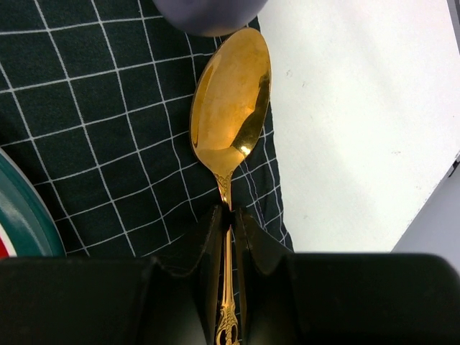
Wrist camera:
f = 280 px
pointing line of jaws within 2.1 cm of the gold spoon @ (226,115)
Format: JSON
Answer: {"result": false}
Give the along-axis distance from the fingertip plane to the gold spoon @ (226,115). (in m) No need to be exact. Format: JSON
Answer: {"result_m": 0.02}
